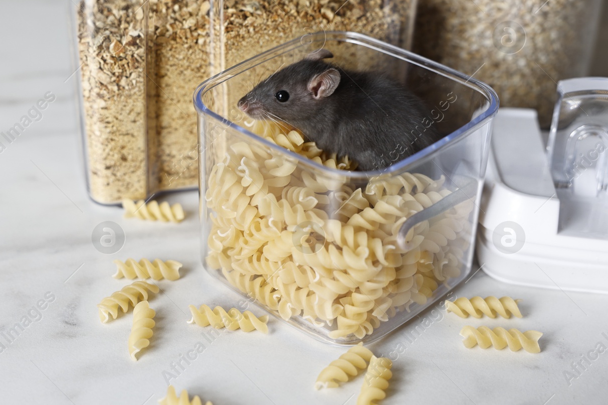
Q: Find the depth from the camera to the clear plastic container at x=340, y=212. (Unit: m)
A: 0.499 m.
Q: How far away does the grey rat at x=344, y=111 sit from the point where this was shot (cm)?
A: 55.6 cm.
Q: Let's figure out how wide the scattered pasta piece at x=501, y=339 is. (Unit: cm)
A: 1.0 cm.
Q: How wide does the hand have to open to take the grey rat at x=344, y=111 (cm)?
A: 3.9 cm.
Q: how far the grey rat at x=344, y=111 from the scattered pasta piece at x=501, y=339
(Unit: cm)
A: 12.7 cm.
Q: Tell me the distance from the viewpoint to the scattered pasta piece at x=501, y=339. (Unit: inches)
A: 20.6 in.
